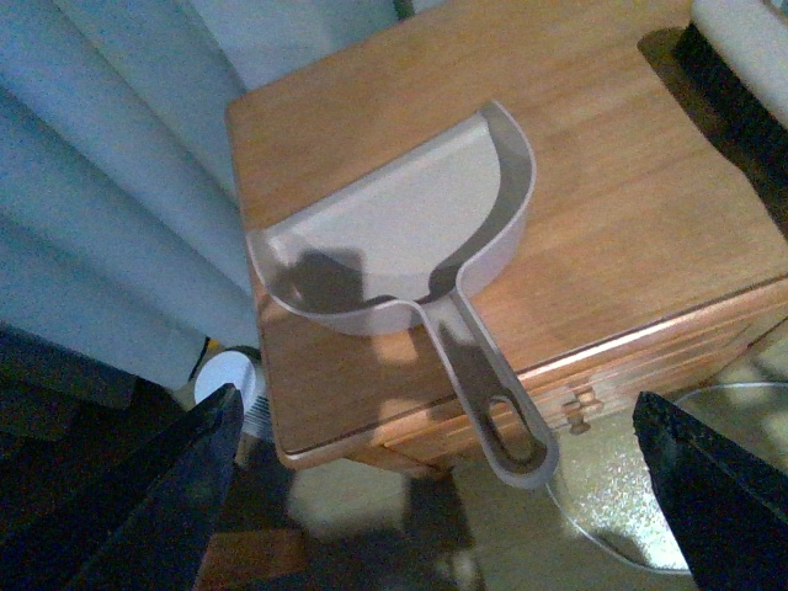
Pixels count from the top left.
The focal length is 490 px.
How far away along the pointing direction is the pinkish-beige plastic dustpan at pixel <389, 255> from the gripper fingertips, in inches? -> It's 11.0 inches.
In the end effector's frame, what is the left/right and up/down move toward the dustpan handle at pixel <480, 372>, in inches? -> To center the dustpan handle at pixel <480, 372> on the tool axis, the gripper moves 1.5 inches to the right and 3.6 inches down.
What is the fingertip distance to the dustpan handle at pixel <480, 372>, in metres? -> That's about 0.162 metres.
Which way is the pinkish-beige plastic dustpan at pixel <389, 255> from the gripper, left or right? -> My answer: left.
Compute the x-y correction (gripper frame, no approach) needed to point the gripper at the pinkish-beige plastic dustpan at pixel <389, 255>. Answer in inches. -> Shift 0.4 inches to the left and 3.7 inches down.
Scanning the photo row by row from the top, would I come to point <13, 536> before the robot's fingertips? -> No.
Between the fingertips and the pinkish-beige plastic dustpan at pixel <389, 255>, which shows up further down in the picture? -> The fingertips are further down in the picture.
